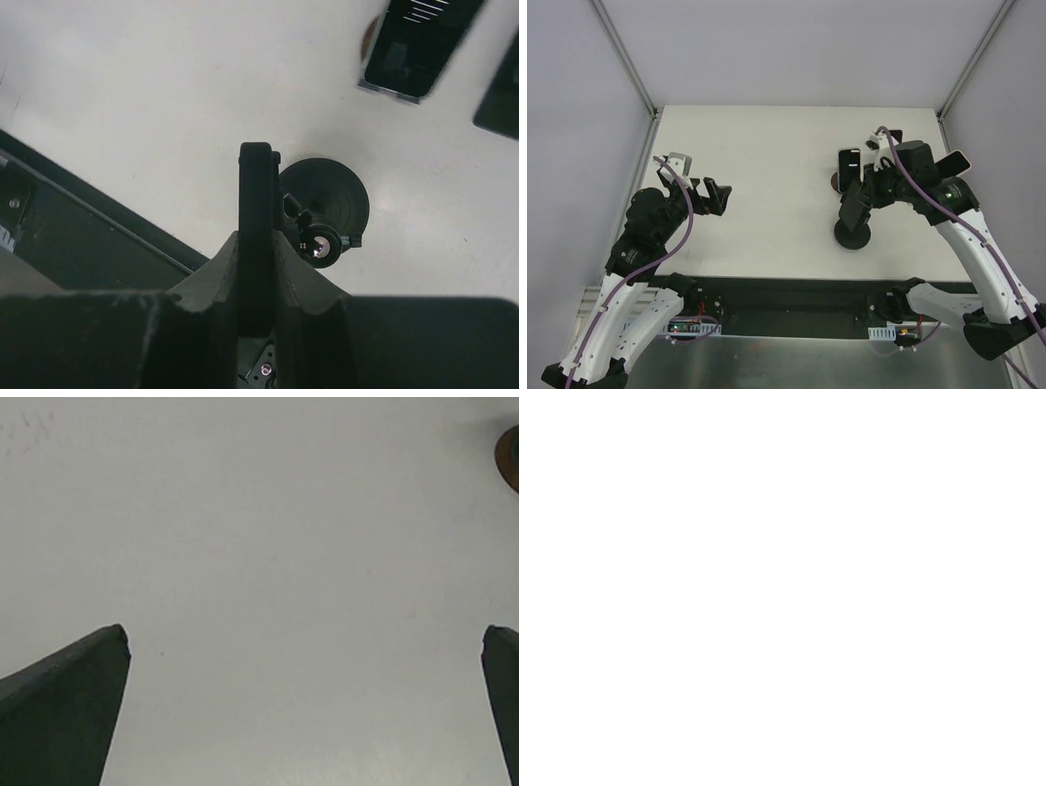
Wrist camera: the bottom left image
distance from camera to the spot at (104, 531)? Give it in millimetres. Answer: 468 mm.
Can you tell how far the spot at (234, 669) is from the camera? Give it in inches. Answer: I'd estimate 17.1 in.
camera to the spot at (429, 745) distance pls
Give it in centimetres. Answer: I'd estimate 42.8 cm.
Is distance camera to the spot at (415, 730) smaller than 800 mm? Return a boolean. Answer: True
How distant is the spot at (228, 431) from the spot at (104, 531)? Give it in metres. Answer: Around 0.142 m.
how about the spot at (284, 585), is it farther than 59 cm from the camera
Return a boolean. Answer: False
